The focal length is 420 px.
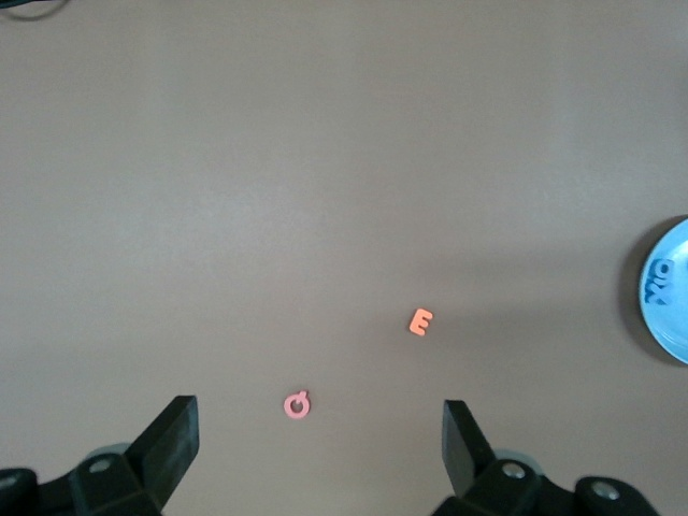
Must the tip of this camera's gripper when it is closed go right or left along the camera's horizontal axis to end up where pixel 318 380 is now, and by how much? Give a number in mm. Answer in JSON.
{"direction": "left", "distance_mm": 27}

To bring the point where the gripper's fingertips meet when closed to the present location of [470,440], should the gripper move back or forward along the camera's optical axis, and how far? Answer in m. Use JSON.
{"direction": "back", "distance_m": 0.043}

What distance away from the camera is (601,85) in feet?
1.705

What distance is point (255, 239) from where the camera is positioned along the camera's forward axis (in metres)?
0.542

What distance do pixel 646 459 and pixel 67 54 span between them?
923mm

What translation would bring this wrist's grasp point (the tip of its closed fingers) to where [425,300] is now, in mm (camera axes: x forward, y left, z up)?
(375, -111, 13)

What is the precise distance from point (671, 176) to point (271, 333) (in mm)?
549

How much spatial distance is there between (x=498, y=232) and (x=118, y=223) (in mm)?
495

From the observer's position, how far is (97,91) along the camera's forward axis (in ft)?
1.765

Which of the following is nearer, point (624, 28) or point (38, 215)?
point (624, 28)

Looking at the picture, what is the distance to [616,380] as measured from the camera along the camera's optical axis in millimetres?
537

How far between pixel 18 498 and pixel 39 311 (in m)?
0.576

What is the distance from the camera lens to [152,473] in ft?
0.382

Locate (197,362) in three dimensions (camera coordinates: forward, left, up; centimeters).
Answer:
(55.3, 20.0, -13.3)

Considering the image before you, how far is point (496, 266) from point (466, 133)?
173 mm

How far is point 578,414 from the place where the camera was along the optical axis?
0.541 m

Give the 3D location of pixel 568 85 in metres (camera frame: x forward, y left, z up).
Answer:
(0.521, -0.278, 0.223)

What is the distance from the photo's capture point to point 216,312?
1.800 ft

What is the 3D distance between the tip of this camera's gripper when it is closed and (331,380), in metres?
0.395

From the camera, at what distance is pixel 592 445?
0.543 m

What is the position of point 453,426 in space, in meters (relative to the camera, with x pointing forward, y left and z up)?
(0.135, -0.034, -0.053)

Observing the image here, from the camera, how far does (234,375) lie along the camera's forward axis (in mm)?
552

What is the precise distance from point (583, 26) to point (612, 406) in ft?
1.600
